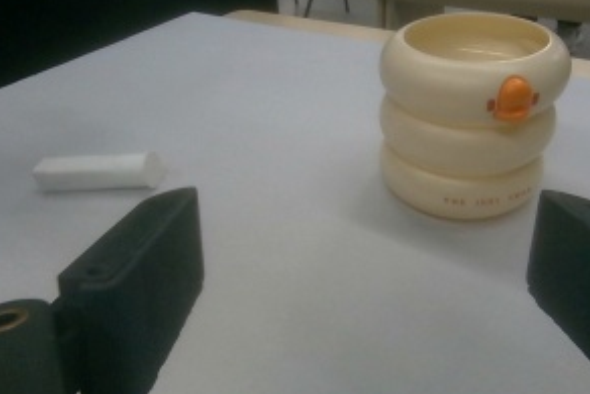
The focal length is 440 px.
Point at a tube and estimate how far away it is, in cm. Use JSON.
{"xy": [97, 172], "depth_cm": 31.3}
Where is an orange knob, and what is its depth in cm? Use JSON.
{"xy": [512, 97], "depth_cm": 21.0}
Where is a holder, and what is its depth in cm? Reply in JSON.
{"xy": [471, 116], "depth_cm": 22.2}
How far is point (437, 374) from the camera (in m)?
0.197
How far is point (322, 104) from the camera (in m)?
0.408
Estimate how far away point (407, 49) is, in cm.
23.4
